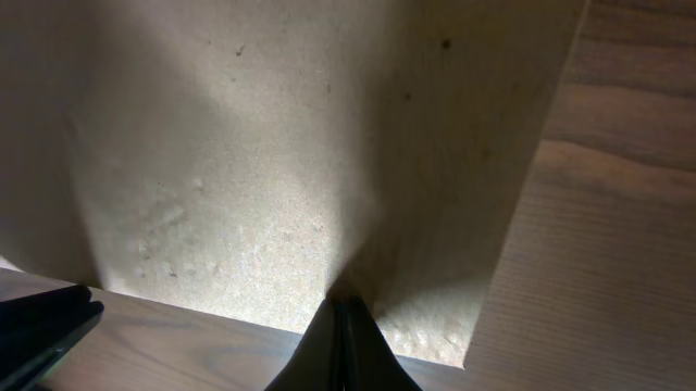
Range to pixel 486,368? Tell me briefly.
Pixel 486,368 appears at a camera distance of 0.233 metres.
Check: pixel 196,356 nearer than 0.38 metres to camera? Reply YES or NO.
YES
